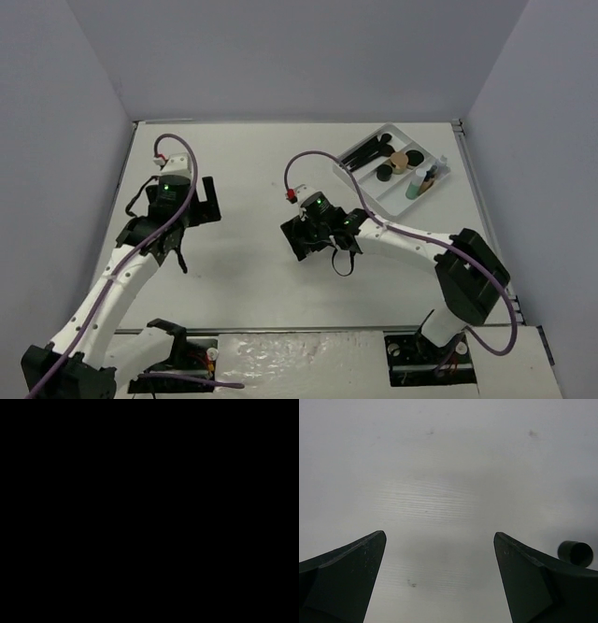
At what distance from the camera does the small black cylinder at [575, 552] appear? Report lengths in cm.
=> 31.8
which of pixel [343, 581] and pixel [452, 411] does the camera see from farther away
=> pixel [452, 411]
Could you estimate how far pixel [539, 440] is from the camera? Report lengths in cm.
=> 35.5
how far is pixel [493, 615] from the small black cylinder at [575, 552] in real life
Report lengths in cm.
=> 18.2
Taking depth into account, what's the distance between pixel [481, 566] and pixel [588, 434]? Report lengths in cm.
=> 33.1
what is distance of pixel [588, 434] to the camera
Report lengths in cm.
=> 36.5
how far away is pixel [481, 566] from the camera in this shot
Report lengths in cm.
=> 32.9
